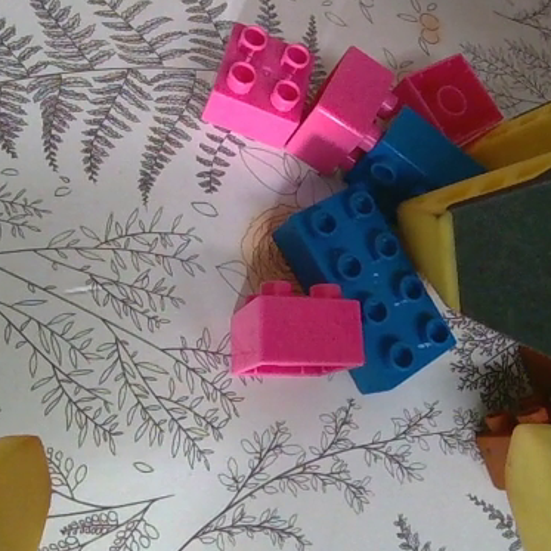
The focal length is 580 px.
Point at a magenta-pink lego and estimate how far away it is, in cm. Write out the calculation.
Pixel: (446, 93)
Edges: (424, 68), (474, 139)
Size in the image = √((474 − 424)² + (139 − 68)²) = 87 px
Real size ≈ 3.3 cm
Distance = focal length × real size / size in the image = 580 × 3.3 / 87 = 22.0 cm
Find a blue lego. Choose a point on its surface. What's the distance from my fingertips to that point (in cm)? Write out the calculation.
Where the fingertips would meet: pixel (277, 459), depth ≈ 9.4 cm
Blue lego: pixel (339, 241), depth ≈ 18.8 cm
Ahead = object depth − fingertip depth = 18.8 − 9.4 = 9.4 cm
Right of the fingertips ≈ 2.2 cm
Down from the fingertips ≈ -3.7 cm
Distance = √(ahead² + right² + down²) = √(9.4² + 2.2² + (-3.7)²) = 10.3 cm
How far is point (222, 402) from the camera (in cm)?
18.0
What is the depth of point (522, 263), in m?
0.158
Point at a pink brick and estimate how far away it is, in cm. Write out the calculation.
Pixel: (256, 99)
Edges: (244, 135), (278, 39)
Size in the image = √((278 − 244)² + (135 − 39)²) = 102 px
Real size ≈ 3.6 cm
Distance = focal length × real size / size in the image = 580 × 3.6 / 102 = 20.5 cm
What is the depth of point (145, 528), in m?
0.163
